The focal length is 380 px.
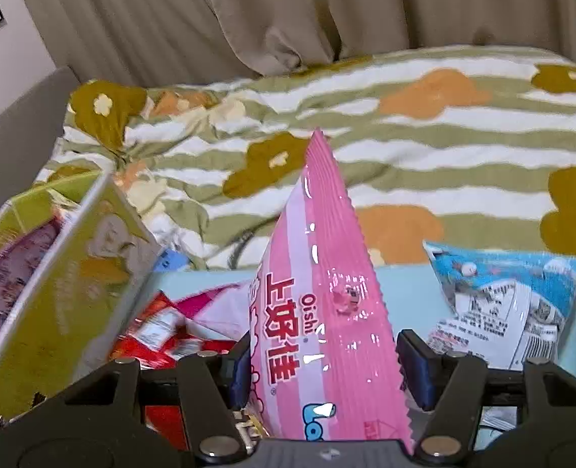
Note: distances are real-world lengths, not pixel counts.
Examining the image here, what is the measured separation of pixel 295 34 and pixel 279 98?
32.0cm

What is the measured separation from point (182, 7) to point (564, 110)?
1318mm

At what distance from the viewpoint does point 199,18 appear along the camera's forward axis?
1.25 meters

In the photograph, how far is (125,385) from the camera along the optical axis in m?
0.08

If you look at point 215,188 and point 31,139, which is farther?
point 31,139

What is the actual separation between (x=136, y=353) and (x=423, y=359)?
0.21 m

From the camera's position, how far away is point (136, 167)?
110.3cm

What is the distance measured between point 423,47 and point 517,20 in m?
0.36

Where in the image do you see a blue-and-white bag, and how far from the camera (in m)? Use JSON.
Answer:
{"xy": [505, 301], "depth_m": 0.175}

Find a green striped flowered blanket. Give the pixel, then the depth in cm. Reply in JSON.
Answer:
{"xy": [424, 149], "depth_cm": 70.3}

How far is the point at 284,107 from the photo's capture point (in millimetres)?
1045

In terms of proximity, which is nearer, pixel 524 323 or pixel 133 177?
pixel 524 323

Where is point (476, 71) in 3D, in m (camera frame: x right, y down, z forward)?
(0.476, -0.431, 0.822)

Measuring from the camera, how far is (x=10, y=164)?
115.9 cm

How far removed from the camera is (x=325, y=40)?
1180mm

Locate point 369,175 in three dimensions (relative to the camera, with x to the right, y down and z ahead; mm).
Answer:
(153, -111, 694)

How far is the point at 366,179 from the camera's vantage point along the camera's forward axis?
69.4 cm

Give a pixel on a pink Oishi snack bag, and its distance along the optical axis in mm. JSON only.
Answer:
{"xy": [323, 301], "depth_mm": 112}

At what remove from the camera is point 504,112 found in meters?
0.69

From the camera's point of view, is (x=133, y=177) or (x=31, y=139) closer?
(x=133, y=177)
